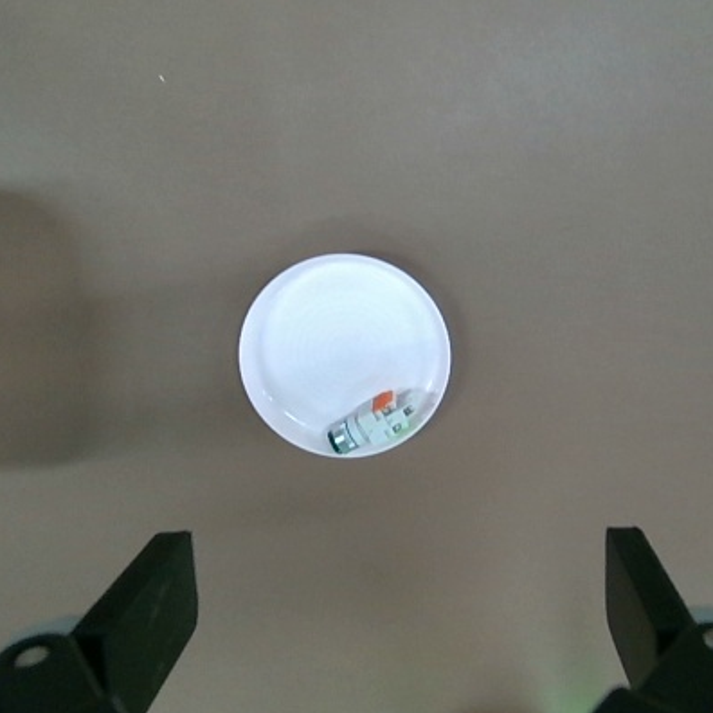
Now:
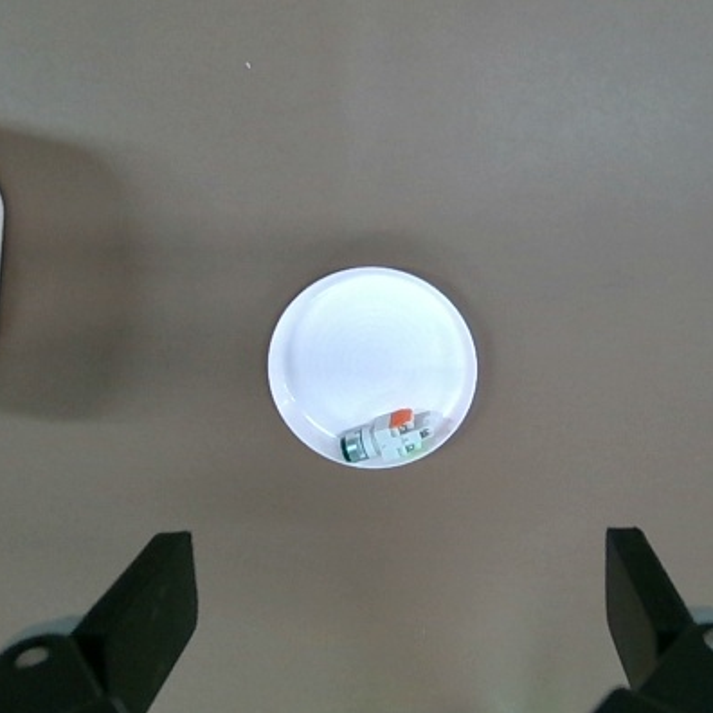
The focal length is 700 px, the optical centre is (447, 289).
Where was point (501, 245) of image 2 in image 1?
[449, 210]
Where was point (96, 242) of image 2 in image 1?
[47, 283]
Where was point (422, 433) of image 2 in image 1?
[405, 411]
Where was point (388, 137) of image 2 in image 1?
[315, 124]
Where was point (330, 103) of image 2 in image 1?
[251, 100]
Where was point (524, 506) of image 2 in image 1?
[524, 465]
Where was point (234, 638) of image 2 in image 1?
[264, 649]
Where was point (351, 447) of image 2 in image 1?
[339, 438]
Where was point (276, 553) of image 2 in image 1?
[288, 558]
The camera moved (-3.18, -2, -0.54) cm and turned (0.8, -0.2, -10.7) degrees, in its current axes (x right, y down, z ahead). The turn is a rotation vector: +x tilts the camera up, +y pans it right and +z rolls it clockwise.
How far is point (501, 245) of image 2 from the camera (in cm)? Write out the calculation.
Same point in image 1: (449, 210)
Lens distortion: small
With the camera's turn undone = (449, 210) rotated by (-0.8, 0.2, 10.7) degrees = (465, 222)
Shift in x = 465 - 501 = -36 px
Pixels from centre = 465 - 447 = 18 px
Depth = (focal length × move right - pixels from centre × move ahead) / shift = (700 × (-3.18) - 18 × (-0.54)) / (-36) = (-2226 - (-9.72)) / (-36) = -2216.28 / (-36) = 61.6 cm
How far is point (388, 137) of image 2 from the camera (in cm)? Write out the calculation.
Same point in image 1: (315, 124)
Lens distortion: small
With the camera's turn undone = (315, 124) rotated by (-0.8, 0.2, 10.7) degrees = (350, 113)
Shift in x = 350 - 388 = -38 px
Pixels from centre = 350 - 447 = -97 px
Depth = (focal length × move right - pixels from centre × move ahead) / shift = (700 × (-3.18) - (-97) × (-0.54)) / (-38) = (-2226 - 52.38) / (-38) = -2278.38 / (-38) = 60.0 cm
